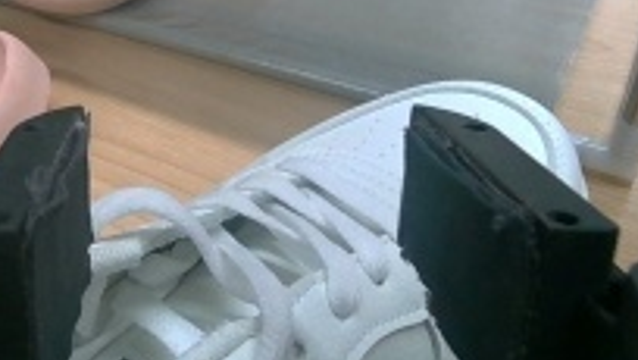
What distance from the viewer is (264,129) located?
0.996ft

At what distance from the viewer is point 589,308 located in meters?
0.079

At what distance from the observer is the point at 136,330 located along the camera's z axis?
0.534 feet

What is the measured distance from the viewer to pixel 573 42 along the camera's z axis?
33.6cm

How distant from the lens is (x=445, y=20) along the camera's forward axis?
13.82 inches

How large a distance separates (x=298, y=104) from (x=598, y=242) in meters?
0.245

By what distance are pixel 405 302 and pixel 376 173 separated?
0.043 meters

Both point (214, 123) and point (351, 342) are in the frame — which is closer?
point (351, 342)

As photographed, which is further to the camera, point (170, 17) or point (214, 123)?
point (170, 17)

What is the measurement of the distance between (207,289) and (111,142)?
0.487ft

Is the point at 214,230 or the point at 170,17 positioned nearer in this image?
the point at 214,230

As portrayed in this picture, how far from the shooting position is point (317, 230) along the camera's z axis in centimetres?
16.6

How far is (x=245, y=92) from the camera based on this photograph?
0.322 meters

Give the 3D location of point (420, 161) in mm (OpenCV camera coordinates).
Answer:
(13, -3, 98)

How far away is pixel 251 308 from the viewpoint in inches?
6.29

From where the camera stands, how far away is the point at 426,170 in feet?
0.316

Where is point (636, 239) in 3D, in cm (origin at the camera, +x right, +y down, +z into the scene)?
(10.8, 2.0, 26.4)

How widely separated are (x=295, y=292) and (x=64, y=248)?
0.224ft

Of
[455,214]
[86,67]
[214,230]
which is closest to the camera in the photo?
[455,214]

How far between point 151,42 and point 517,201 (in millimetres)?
300

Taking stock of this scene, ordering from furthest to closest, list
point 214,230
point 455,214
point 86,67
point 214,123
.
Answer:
point 86,67
point 214,123
point 214,230
point 455,214

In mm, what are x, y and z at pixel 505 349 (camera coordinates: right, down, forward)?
(20, 19, 83)

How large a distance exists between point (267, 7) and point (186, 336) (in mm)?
254
